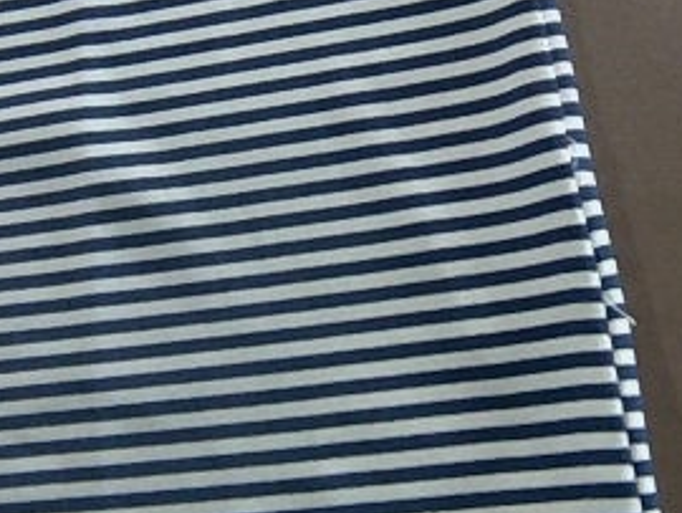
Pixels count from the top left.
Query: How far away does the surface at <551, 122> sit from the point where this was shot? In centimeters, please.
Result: 24.3 centimetres.
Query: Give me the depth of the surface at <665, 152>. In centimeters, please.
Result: 24.2 centimetres.
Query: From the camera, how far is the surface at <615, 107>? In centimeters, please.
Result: 24.7 centimetres.
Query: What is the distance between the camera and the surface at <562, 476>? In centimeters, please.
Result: 23.6 centimetres.
